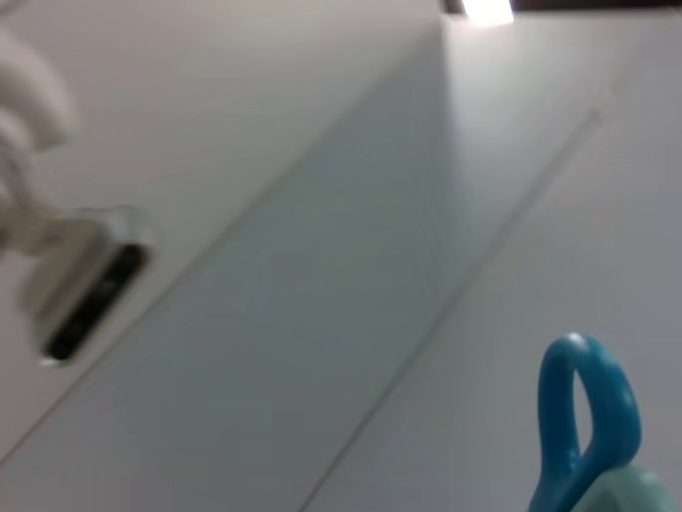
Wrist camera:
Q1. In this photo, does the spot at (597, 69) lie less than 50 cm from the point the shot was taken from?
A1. nope

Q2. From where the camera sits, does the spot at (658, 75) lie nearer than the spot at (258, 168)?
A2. yep

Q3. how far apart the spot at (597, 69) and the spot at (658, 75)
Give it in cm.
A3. 8.1

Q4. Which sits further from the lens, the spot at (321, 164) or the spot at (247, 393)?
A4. spot at (321, 164)

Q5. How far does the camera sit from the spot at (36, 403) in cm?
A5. 78.7

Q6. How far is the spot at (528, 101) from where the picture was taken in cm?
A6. 85.6

